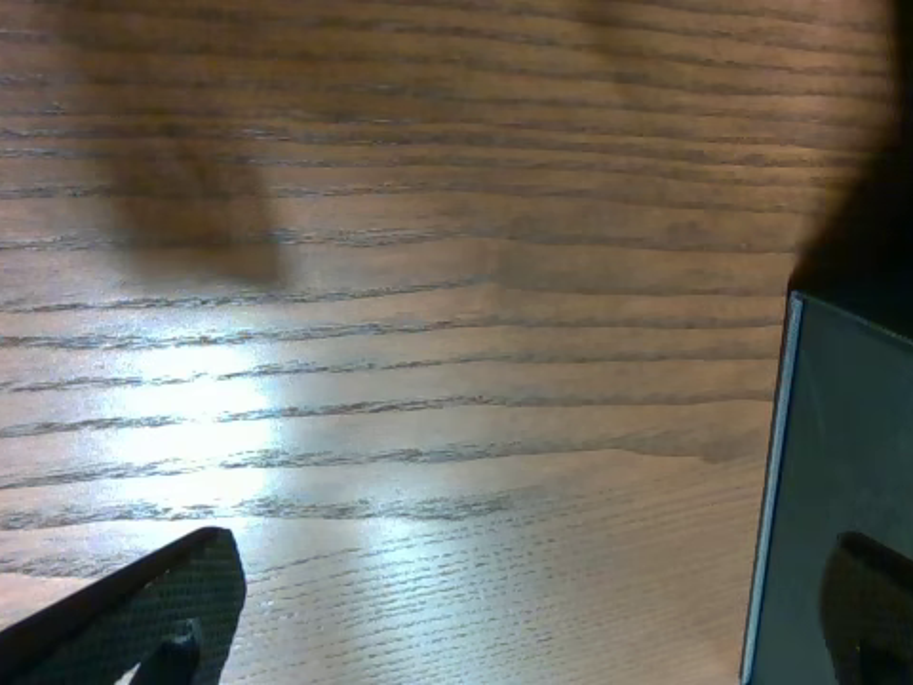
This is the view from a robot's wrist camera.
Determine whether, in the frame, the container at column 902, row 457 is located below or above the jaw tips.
above
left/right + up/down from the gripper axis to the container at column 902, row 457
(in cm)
9.7 centimetres right, 2.3 centimetres down
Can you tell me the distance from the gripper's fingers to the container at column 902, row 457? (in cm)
11.5 centimetres
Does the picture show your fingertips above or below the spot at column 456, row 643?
above
